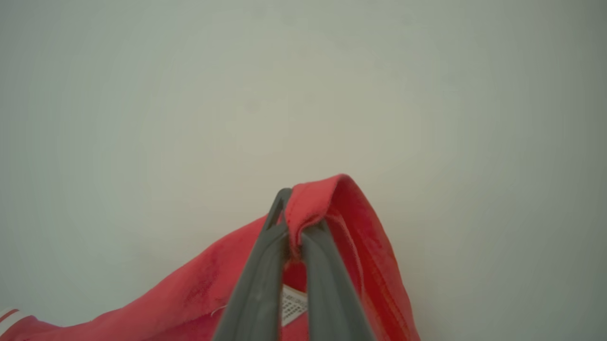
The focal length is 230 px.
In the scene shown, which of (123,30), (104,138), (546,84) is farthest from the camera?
(104,138)

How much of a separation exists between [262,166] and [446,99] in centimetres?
24.3

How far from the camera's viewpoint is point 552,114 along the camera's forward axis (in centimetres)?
23.6

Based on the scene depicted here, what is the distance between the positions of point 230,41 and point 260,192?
211 mm

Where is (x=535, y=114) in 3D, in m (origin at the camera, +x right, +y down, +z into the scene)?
(0.252, -0.060, 0.241)

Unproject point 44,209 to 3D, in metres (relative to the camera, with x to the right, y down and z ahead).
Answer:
(-0.442, 0.069, 0.375)

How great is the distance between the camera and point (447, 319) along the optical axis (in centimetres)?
29.6

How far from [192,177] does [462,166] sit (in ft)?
1.192

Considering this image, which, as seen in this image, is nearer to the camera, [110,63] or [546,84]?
[546,84]

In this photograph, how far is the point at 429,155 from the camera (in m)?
0.274

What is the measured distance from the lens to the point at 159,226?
14.56 inches

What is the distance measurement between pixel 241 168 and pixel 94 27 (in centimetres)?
31.4

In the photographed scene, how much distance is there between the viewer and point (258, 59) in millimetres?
308

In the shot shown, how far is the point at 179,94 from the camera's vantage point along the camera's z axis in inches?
13.35

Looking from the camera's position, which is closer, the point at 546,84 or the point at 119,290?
the point at 546,84

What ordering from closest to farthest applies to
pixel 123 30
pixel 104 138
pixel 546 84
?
pixel 546 84 < pixel 123 30 < pixel 104 138

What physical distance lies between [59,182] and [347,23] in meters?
0.523

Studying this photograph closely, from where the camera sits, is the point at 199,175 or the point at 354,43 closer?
the point at 354,43

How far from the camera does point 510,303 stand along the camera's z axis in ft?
0.900

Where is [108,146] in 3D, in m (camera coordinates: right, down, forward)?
(-0.317, -0.037, 0.370)

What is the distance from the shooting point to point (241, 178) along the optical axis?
0.340m

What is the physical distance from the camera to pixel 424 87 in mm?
266

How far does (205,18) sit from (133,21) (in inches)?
4.51
